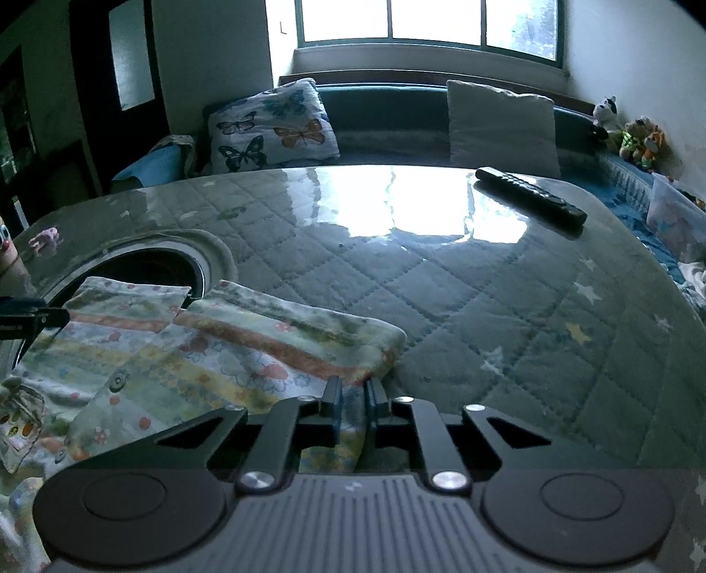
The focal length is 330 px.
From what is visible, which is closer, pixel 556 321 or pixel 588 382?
pixel 588 382

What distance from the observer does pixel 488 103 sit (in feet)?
4.32

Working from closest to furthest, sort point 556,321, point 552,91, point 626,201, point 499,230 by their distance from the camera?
point 556,321, point 499,230, point 626,201, point 552,91

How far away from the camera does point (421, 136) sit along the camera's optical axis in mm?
1548

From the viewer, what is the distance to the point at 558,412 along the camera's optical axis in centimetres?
15.7

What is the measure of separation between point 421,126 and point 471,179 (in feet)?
4.43

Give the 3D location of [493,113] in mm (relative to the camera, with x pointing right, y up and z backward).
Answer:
(705, 964, -1333)

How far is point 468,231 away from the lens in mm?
308

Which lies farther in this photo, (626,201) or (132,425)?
(626,201)

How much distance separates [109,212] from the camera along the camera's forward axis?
1.452 ft

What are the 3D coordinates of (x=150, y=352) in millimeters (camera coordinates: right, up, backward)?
(-146, -34, -203)

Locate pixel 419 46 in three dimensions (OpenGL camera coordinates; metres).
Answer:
(0.482, 1.853, -1.770)

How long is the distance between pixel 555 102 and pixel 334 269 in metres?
2.37

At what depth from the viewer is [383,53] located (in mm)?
1841

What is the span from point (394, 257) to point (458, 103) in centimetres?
154.2

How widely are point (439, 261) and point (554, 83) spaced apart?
2675 mm

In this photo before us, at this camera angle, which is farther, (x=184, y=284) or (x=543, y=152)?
(x=543, y=152)

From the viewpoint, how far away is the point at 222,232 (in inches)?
13.04

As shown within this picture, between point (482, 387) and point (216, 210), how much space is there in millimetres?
362

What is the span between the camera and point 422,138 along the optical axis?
155.3cm

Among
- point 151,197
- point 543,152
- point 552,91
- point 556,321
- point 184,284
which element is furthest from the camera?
point 552,91

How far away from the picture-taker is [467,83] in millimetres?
1313

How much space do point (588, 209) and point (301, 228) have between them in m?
0.39
